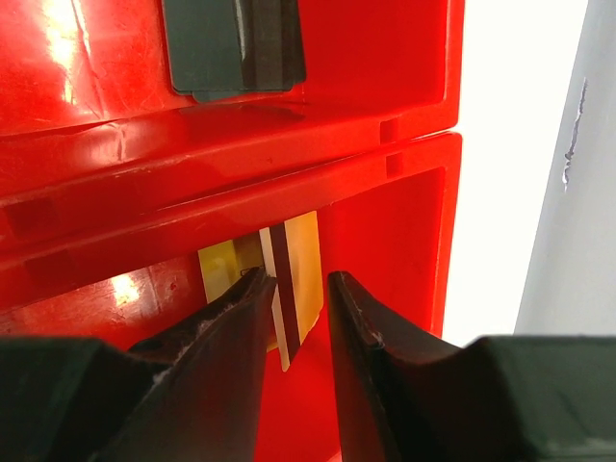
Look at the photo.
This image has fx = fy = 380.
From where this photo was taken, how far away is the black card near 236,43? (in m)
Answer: ~0.145 meters
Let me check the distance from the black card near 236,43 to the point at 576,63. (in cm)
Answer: ~32.4 centimeters
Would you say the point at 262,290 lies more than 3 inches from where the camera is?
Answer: yes
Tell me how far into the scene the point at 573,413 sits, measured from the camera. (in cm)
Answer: ~2.9 centimeters
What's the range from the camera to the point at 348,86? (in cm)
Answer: ~14.9 centimeters
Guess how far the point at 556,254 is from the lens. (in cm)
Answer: ~39.7 centimeters
